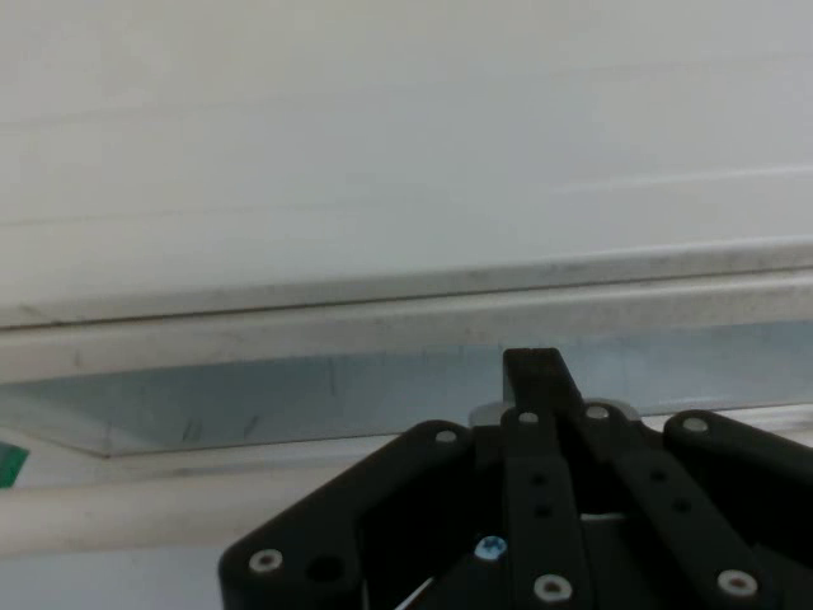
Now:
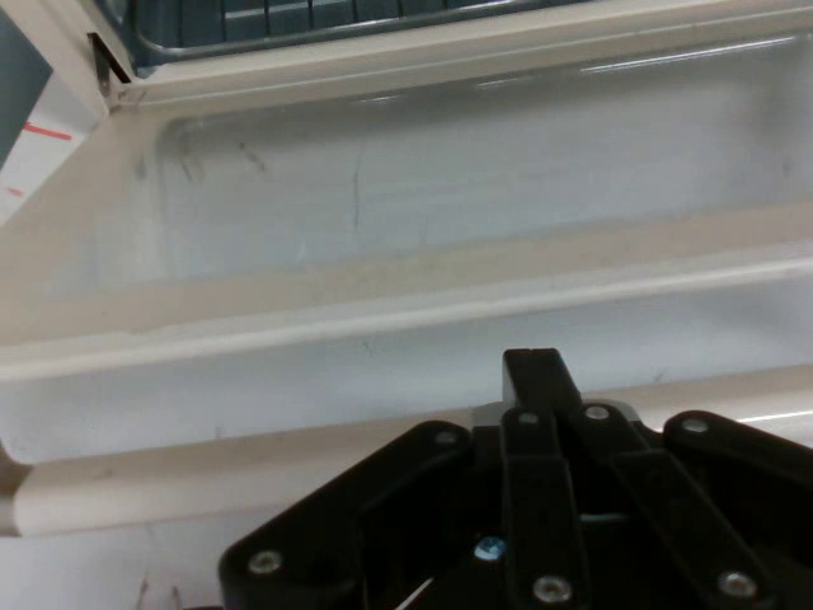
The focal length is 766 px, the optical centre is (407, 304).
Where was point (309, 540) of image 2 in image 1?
on the gripper
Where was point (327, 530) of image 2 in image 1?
on the gripper
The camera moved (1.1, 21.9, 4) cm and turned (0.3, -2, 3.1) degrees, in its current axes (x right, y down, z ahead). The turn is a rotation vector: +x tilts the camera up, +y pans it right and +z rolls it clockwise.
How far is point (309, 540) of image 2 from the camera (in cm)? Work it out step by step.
In image 1: it moves with the camera, so can't triangulate
Depth by eye ≈ 11.3 cm
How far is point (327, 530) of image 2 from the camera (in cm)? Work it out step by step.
In image 1: it moves with the camera, so can't triangulate
Depth by eye ≈ 11.5 cm
